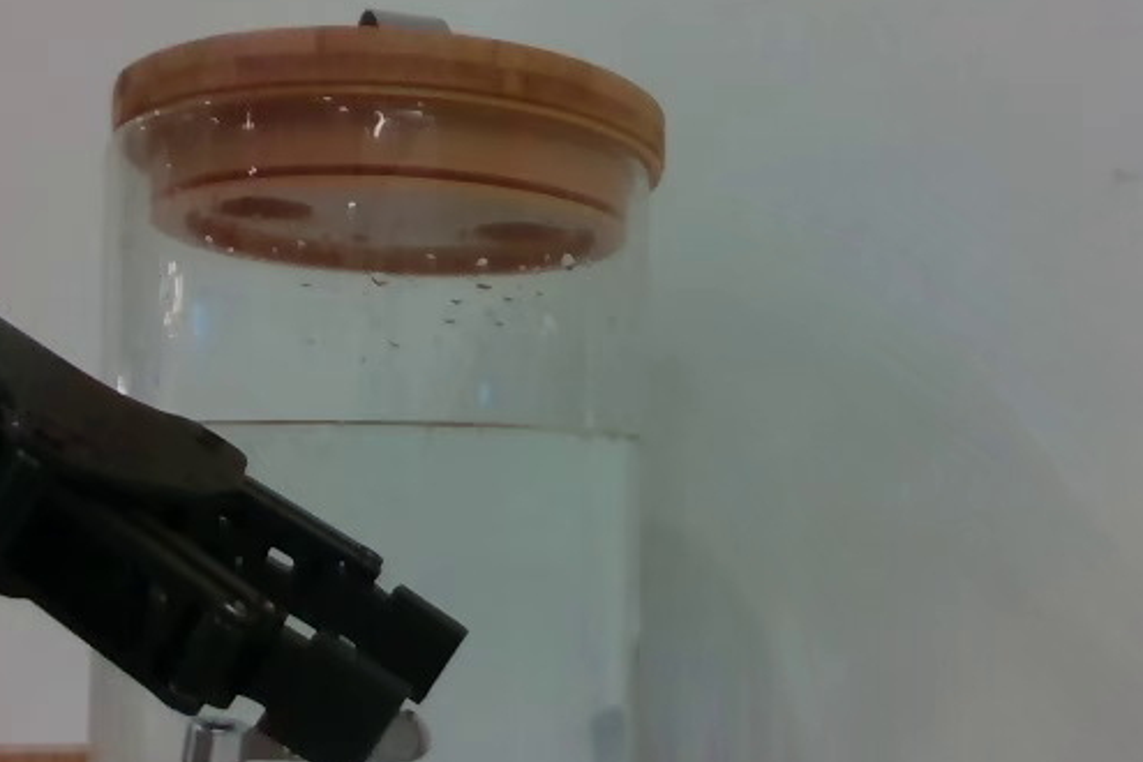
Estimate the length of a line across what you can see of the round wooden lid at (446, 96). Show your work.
Real size: about 13.5 cm
Edge pixels: (131, 64), (664, 119)
Size in the image = sqrt((664 - 131)^2 + (119 - 64)^2) = 536 px
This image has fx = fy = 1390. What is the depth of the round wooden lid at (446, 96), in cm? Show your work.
Distance from the camera = focal length * real size / size in the image = 1390 * 13.5 / 536 = 35.0 cm
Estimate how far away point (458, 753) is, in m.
0.334
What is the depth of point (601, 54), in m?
0.513
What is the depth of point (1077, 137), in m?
0.414
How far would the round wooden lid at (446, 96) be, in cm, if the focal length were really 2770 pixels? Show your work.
Distance from the camera = focal length * real size / size in the image = 2770 * 13.5 / 536 = 69.8 cm
